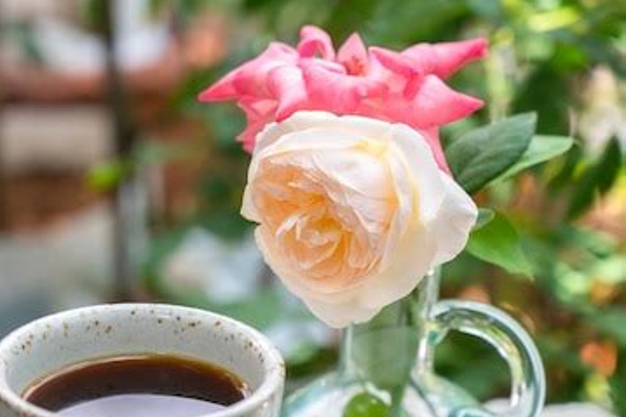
(1) What does the pink rose at [351, 84] measure lengthwise?
A. 44 millimetres
B. 87 millimetres
Solution: B. 87 millimetres
(2) To pick up the cream white rose at [353, 211], how wide is it across?
A. 67 millimetres
B. 175 millimetres
C. 108 millimetres
D. 42 millimetres
Solution: A. 67 millimetres
